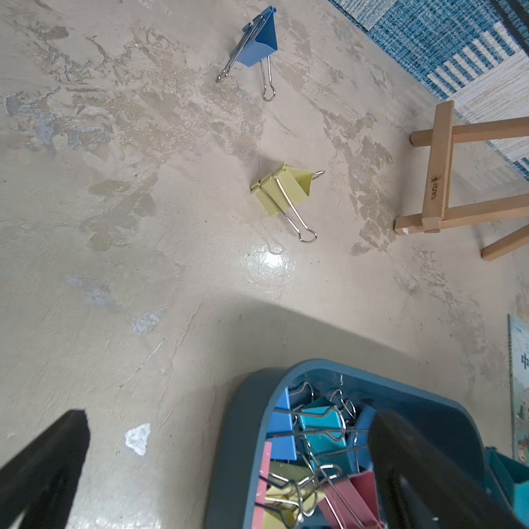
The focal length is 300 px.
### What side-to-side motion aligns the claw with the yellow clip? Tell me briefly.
About 1.8 in right.

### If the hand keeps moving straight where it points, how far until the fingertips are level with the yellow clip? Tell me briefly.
Estimated 7.8 in.

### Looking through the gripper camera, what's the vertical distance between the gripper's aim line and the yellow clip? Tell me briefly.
A correction of 0.6 in up.

